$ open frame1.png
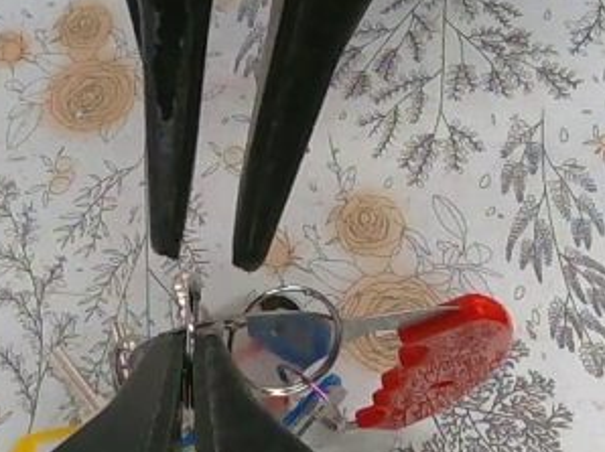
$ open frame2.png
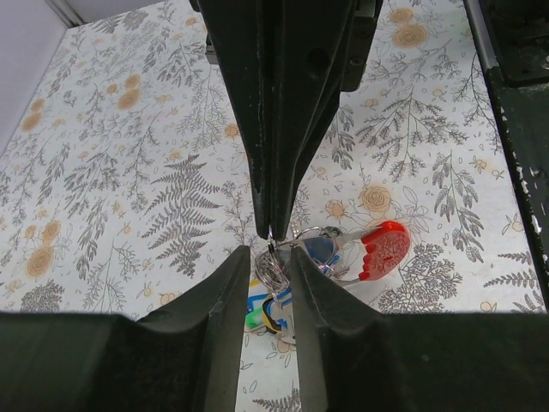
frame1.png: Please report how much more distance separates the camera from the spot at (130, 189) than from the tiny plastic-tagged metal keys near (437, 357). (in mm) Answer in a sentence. Depth-wise, the spot at (130, 189) exceeds the tiny plastic-tagged metal keys near (437, 357) by 146 mm.
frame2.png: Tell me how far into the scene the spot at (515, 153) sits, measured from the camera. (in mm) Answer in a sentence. By my estimate, the spot at (515, 153) is 293 mm from the camera.
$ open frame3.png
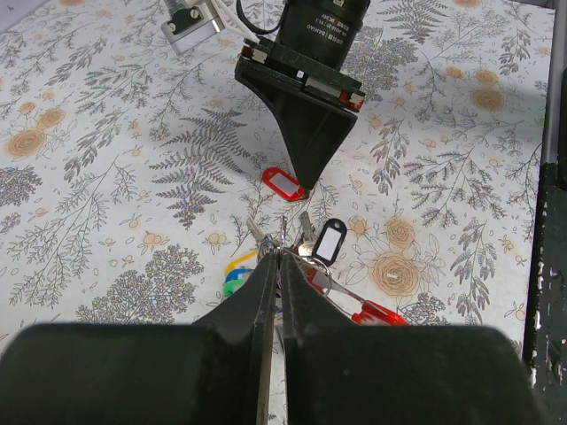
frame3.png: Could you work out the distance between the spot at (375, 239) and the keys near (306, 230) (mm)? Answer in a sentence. The distance separating the spot at (375, 239) and the keys near (306, 230) is roughly 62 mm.
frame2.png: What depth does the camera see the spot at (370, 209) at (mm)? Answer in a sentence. From the lens, the spot at (370, 209) is about 312 mm away.
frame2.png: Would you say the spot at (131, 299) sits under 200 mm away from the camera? no
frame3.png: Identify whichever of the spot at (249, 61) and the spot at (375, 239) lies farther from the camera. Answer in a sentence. For the spot at (249, 61) versus the spot at (375, 239), the deeper object is the spot at (375, 239).
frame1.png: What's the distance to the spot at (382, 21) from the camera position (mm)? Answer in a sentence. From where the picture was taken, the spot at (382, 21) is about 358 mm away.
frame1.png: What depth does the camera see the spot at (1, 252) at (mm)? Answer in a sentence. The distance from the camera to the spot at (1, 252) comes out to 321 mm.
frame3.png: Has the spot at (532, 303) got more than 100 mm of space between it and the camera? yes
